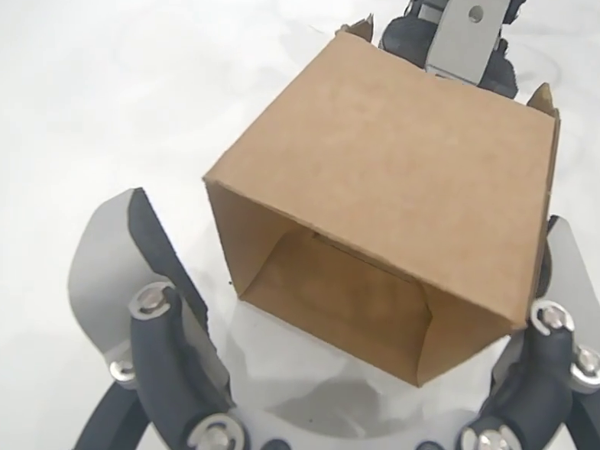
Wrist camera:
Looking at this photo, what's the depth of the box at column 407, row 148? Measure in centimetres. 9.9 centimetres, roughly.
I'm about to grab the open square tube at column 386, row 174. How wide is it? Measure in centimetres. Around 8.1 centimetres across.
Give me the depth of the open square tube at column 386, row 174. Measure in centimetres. 9.4 centimetres.
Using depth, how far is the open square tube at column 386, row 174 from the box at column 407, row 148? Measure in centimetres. The distance is about 1.1 centimetres.
